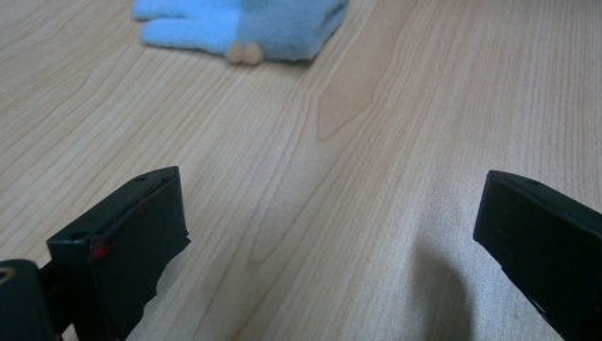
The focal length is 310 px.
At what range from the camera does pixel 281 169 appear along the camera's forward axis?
12.7 cm

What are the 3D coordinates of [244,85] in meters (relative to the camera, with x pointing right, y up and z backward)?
(-0.028, 0.042, -0.154)

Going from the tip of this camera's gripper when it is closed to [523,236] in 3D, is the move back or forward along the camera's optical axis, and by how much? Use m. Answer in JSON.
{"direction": "back", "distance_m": 0.042}

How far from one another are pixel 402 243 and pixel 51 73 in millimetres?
197

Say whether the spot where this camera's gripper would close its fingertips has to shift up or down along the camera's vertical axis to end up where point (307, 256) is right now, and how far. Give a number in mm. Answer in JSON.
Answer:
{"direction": "down", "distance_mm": 22}

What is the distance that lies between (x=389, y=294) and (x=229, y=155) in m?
0.082

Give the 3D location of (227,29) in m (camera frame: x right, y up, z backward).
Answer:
(-0.039, 0.075, -0.162)

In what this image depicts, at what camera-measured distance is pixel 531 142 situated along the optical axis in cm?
12.9

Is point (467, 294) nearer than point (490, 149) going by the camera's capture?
Yes

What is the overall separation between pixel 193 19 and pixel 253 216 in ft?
0.407

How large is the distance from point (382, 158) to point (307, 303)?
0.064 metres

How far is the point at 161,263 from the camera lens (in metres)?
0.079

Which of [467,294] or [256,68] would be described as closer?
[467,294]

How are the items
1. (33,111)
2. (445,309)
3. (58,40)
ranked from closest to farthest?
(445,309) < (33,111) < (58,40)

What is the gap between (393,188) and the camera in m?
0.120

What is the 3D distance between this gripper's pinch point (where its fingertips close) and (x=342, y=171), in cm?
1.6

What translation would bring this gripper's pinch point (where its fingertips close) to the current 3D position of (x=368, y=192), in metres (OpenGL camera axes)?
(0.017, -0.001, -0.006)

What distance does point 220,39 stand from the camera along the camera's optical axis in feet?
0.528

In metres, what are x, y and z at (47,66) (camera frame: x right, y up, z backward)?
(-0.140, 0.058, -0.169)

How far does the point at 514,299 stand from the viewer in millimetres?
98

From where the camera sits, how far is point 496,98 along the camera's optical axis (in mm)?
143

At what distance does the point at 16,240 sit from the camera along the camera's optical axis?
0.115 metres

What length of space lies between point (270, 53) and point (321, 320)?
12.4 centimetres

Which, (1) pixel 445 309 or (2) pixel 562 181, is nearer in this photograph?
(1) pixel 445 309

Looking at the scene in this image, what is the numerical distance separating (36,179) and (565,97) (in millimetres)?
238

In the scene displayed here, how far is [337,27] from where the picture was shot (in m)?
0.174

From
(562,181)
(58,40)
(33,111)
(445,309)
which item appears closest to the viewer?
(445,309)
